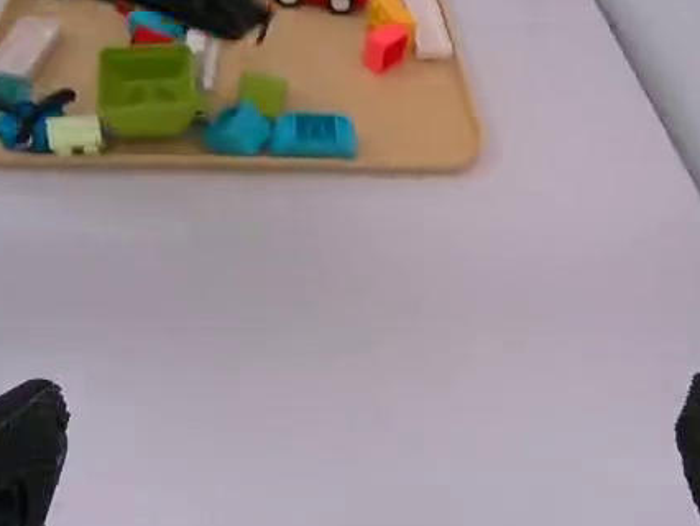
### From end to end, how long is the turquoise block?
6.0 cm

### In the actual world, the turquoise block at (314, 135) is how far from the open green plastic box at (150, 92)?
12.5 cm

